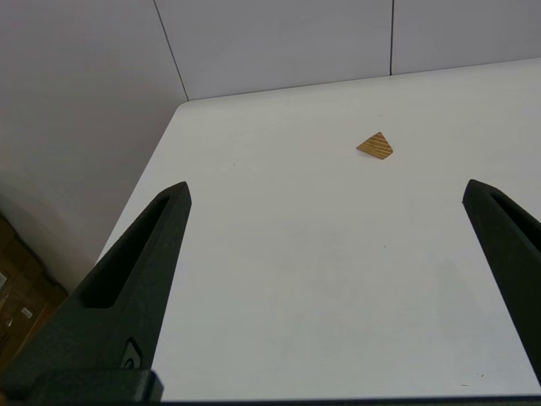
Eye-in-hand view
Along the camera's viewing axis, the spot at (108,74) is 72.2 cm out.
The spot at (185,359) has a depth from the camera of 31.3 cm.
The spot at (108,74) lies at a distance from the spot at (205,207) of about 41.9 cm.
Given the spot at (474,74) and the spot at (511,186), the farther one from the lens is the spot at (474,74).
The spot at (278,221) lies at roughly 42.5 cm from the camera.
